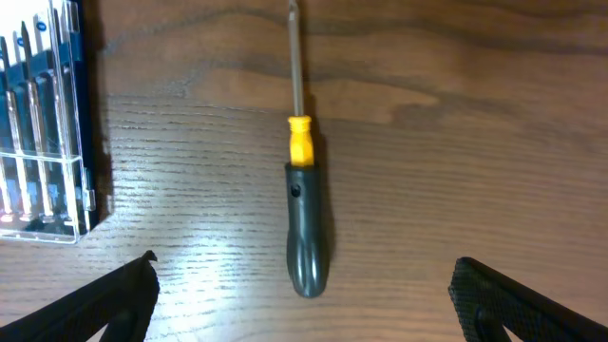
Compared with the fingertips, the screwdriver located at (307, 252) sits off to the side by 0.1 inches to the right.
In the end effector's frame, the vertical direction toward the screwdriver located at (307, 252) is down.
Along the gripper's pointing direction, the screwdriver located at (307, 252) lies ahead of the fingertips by 2.2 inches.
